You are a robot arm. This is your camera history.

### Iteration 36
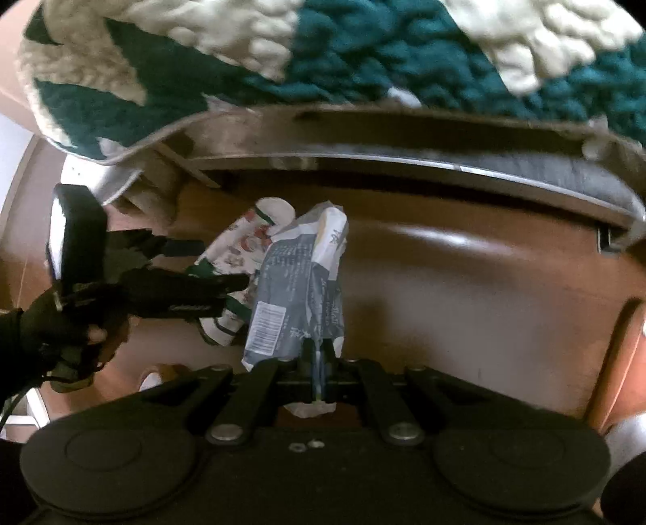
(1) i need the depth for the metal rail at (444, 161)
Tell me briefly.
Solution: Maybe 23.1 centimeters.
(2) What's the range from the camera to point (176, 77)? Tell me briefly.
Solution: Around 16.1 centimeters.
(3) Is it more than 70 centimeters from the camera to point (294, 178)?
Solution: no

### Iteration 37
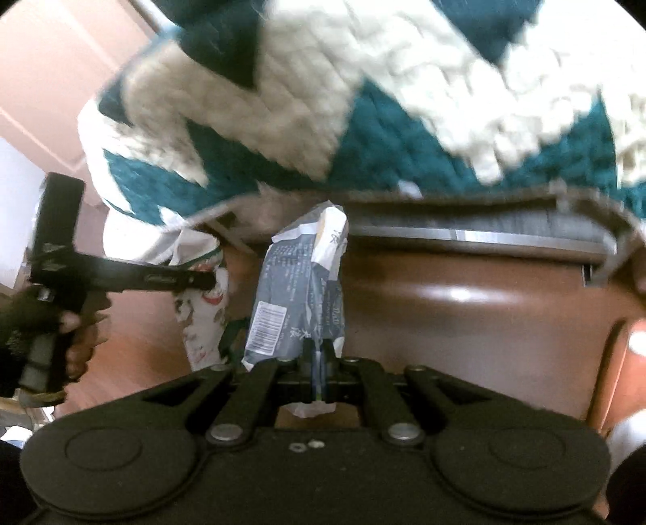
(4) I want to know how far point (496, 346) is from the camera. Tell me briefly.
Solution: 33.7 centimeters.
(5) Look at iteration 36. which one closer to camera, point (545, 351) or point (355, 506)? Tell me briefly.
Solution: Should be point (355, 506).
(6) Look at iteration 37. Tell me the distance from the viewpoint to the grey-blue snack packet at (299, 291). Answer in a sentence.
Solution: The camera is 13.4 centimeters from the grey-blue snack packet at (299, 291).
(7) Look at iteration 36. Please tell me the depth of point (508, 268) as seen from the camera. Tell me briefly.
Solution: Maybe 29.2 centimeters.
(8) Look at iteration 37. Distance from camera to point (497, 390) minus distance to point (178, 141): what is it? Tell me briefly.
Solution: 8.0 centimeters more distance.
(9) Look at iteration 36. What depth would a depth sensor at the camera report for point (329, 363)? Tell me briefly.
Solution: Roughly 10.6 centimeters from the viewpoint.
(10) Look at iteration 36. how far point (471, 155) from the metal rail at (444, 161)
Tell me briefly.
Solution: About 2.7 centimeters, straight-line.
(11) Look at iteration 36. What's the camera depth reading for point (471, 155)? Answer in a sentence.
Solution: The camera is 22.3 centimeters from point (471, 155).
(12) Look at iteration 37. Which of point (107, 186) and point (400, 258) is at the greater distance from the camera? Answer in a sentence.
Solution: Point (400, 258) lies farther out.
